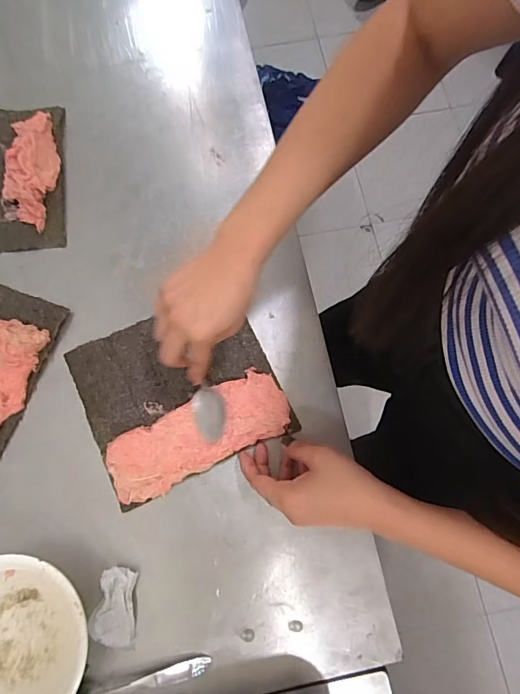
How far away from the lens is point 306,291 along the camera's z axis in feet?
1.63

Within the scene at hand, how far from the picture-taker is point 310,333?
0.48 metres

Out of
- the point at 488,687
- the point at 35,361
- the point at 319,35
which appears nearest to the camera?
the point at 35,361

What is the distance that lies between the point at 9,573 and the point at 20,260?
1.101 ft

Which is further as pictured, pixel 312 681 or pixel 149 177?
pixel 149 177

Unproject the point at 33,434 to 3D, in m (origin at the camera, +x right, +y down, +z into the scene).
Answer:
(-0.242, 0.096, 0.438)

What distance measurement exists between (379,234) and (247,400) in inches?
44.98

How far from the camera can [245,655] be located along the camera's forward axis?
0.38 metres

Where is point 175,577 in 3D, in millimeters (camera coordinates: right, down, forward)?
(-84, 227, 398)

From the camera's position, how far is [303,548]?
1.339 ft

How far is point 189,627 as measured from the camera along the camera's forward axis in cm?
38.5

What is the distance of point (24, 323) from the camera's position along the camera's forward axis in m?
0.47

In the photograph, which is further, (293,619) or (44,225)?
(44,225)

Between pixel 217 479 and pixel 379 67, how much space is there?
0.37 metres

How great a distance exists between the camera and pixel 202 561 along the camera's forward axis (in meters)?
0.40

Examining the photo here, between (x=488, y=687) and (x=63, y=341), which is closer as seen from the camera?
(x=63, y=341)

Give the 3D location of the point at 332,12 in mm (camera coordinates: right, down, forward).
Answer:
(265, -1241, 1667)

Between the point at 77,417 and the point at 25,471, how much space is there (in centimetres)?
7.5

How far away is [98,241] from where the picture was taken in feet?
1.64

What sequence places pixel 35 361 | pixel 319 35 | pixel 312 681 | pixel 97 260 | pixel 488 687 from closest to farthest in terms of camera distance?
pixel 312 681
pixel 35 361
pixel 97 260
pixel 488 687
pixel 319 35

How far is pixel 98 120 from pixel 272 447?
18.52 inches

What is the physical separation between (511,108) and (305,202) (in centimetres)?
17.6

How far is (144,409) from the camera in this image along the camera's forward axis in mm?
445
